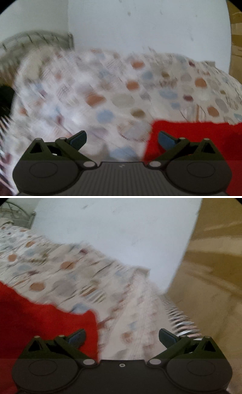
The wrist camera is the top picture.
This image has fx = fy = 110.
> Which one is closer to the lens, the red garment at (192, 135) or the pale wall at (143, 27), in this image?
The red garment
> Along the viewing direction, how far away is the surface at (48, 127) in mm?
299 mm
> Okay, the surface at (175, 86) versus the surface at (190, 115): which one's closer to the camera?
The surface at (190, 115)
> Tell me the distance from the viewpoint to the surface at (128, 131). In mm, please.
248 mm
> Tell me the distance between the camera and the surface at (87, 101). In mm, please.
349 mm
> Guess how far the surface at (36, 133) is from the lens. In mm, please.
280 mm
